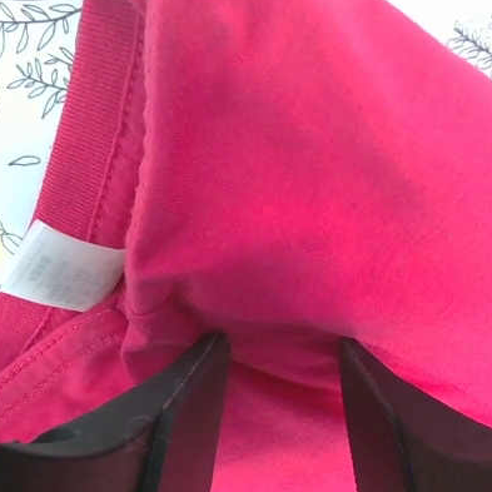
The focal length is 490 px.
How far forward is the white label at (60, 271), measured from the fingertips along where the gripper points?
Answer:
0.012 m
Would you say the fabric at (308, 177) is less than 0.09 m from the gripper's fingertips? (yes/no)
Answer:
Yes
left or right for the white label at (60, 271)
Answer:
Left
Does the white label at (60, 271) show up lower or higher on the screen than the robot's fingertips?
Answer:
Higher
